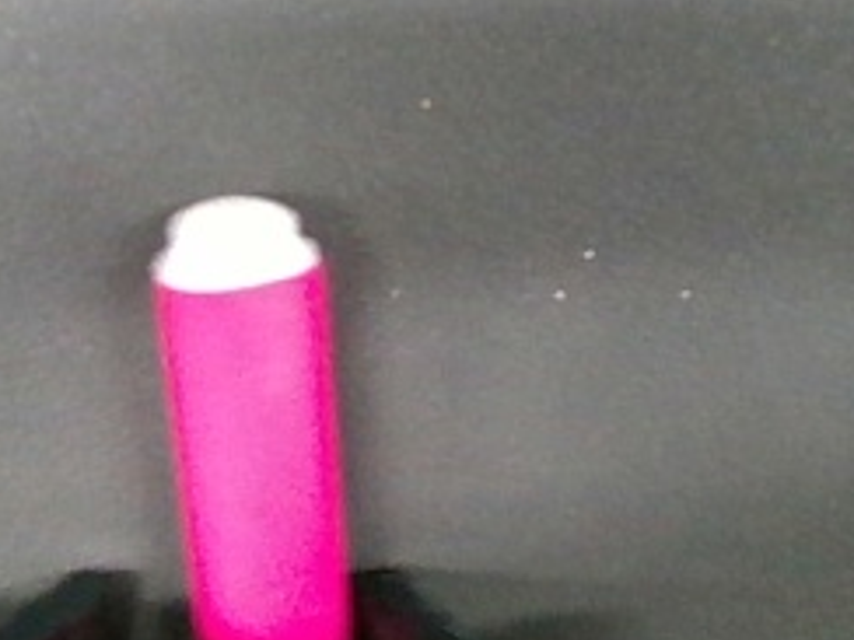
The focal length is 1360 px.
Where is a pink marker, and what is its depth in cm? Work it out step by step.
Location: (243, 320)
Endpoints: (193, 604), (347, 590)
Span in pixels = √((347 − 193)² + (604 − 590)²) = 155 px
True span ≈ 1.5 cm
Distance from the camera = focal length × true span ÷ span in pixels = 1360 × 1.5 ÷ 155 = 13.2 cm
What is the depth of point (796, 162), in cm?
13.8
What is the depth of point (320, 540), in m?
0.129
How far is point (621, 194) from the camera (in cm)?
13.8
